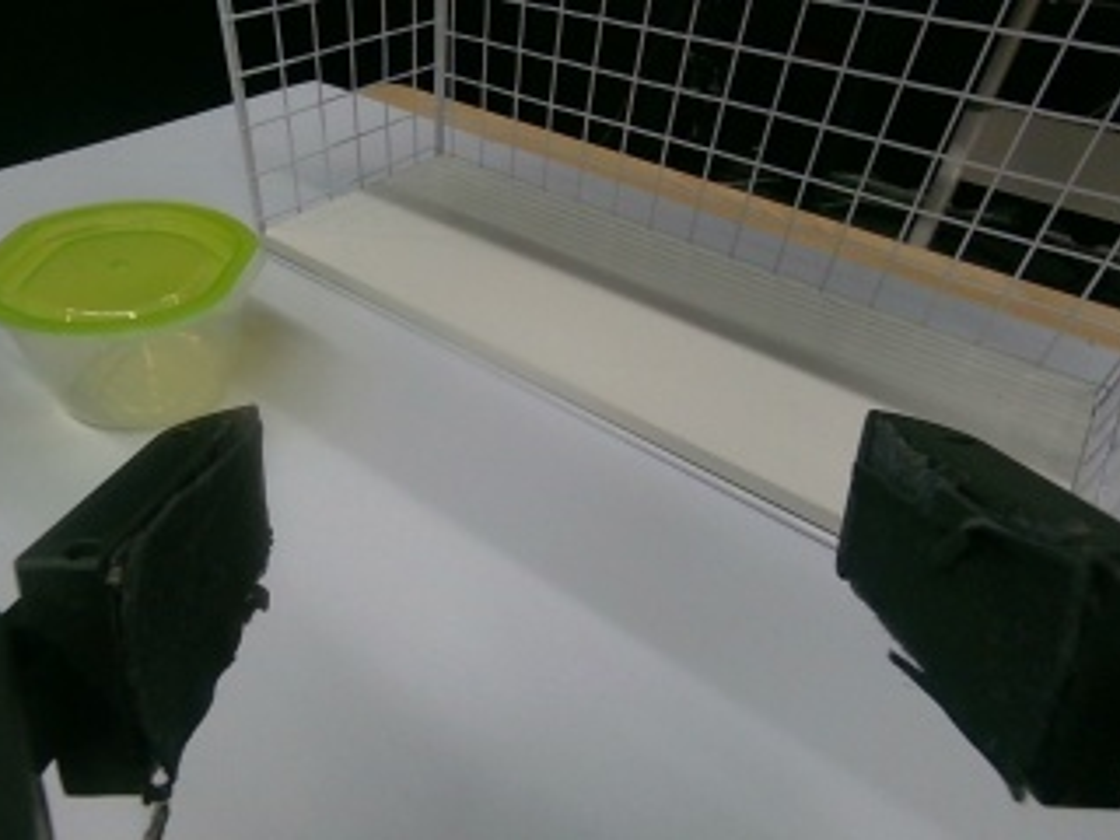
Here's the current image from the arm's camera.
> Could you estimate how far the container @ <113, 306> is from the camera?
27.8 centimetres.
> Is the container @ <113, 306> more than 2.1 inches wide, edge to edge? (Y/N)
Y.
